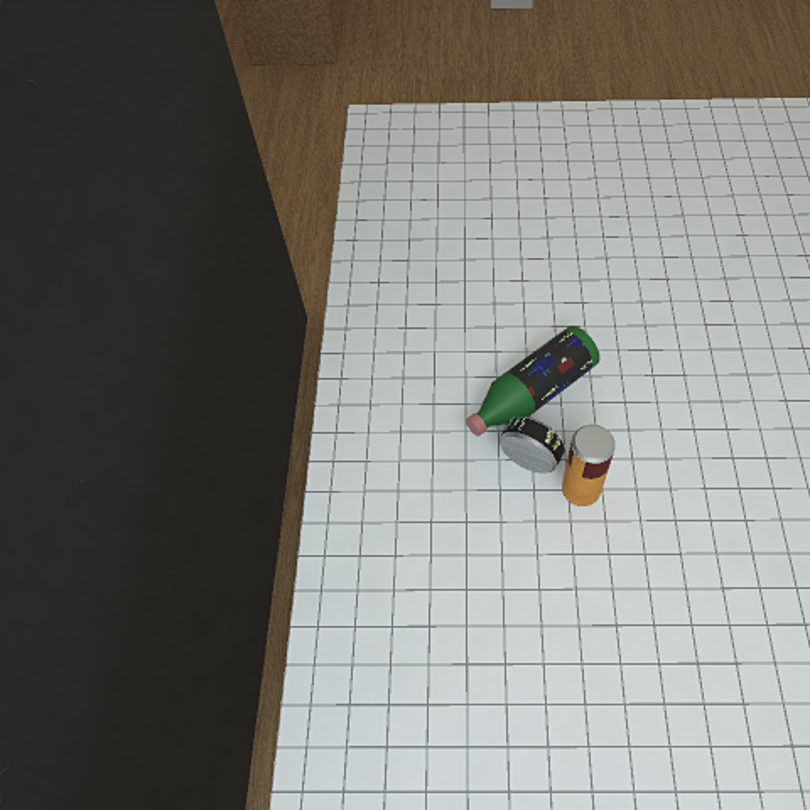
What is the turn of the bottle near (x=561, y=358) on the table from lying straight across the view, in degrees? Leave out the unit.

38

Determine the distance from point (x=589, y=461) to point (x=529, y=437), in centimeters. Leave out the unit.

10.1

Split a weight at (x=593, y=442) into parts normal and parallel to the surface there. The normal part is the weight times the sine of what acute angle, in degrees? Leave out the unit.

90

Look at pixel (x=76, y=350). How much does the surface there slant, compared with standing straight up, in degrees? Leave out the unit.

0

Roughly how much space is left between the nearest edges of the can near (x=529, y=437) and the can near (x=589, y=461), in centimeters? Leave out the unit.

1.2

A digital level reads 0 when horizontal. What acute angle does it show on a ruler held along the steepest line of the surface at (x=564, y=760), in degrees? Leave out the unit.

0

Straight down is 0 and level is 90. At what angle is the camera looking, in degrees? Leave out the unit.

32

